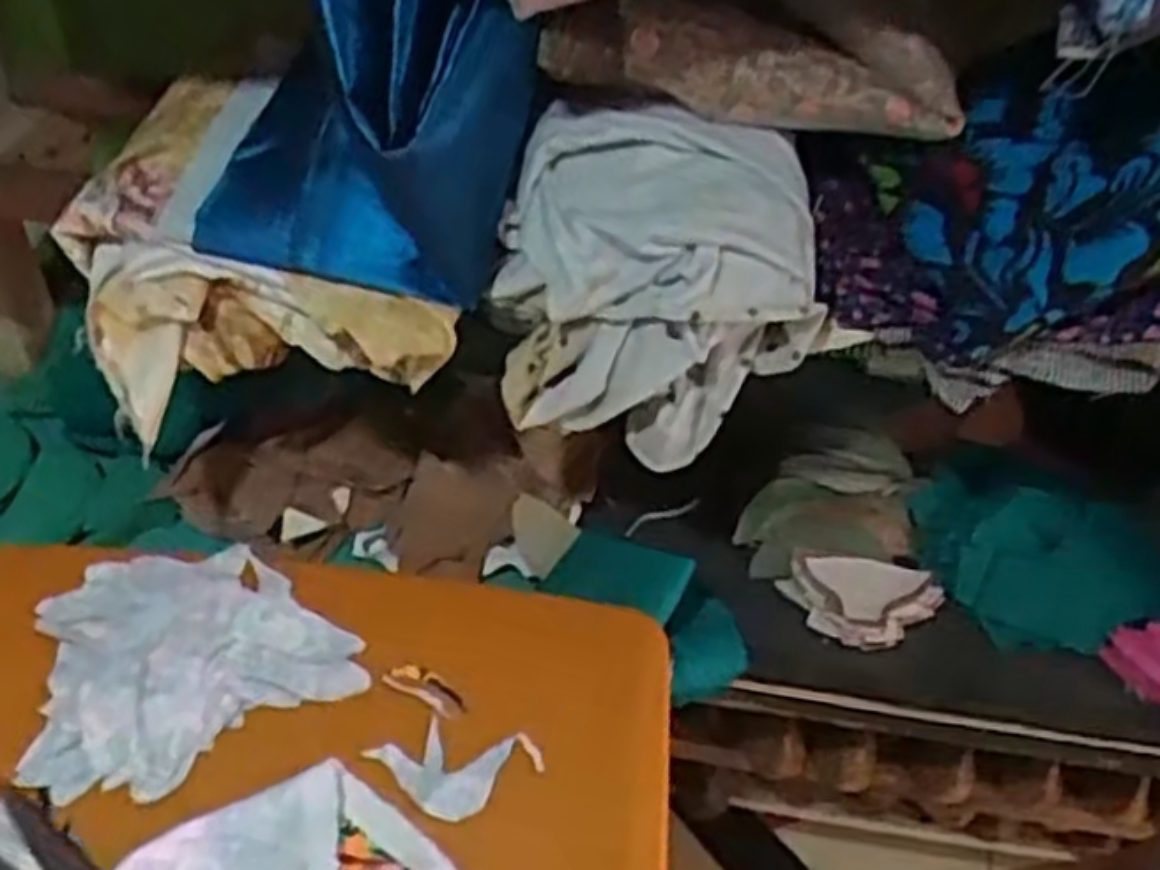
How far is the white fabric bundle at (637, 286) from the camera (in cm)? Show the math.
Edge pixels: (656, 104), (656, 473)
Actual size ≈ 22.4 cm
Size in pixels = 473 - 104 = 369 px
Focal length ≈ 1200 px
Depth = focal length × actual size / size in pixels = 1200 × 22.4 / 369 = 72.8 cm
